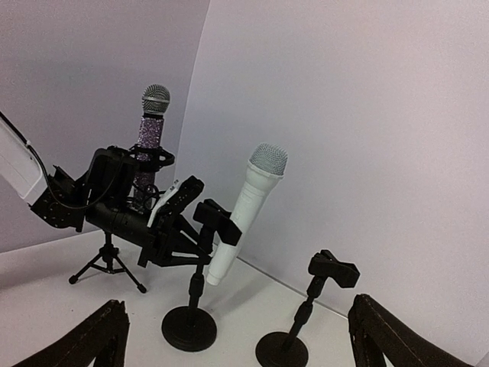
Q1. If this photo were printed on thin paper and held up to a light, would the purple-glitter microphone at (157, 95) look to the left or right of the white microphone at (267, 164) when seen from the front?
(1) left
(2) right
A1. (1)

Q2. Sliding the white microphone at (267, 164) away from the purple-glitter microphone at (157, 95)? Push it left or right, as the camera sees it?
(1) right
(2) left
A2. (1)

